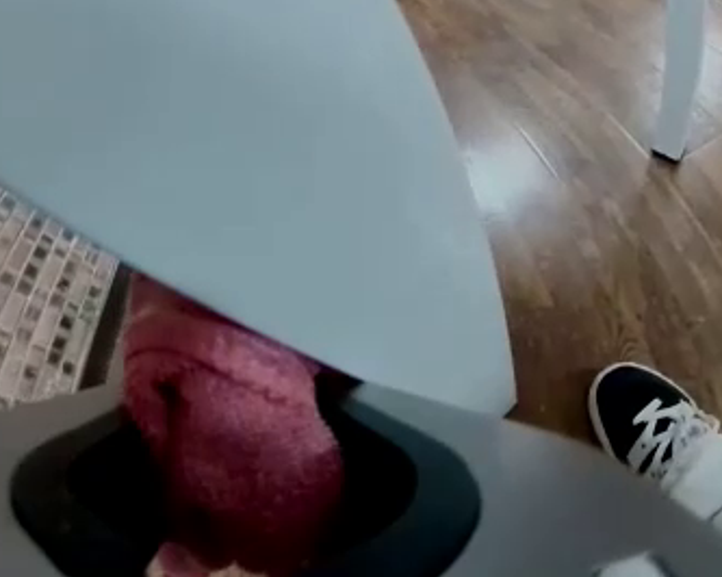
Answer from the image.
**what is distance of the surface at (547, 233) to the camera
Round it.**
55 cm.

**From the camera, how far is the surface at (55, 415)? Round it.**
5 cm.

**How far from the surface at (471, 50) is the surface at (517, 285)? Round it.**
66 cm.

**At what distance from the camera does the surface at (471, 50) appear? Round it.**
77 cm.

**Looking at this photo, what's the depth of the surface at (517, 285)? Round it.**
54 cm.

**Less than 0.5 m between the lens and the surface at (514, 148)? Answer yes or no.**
No.

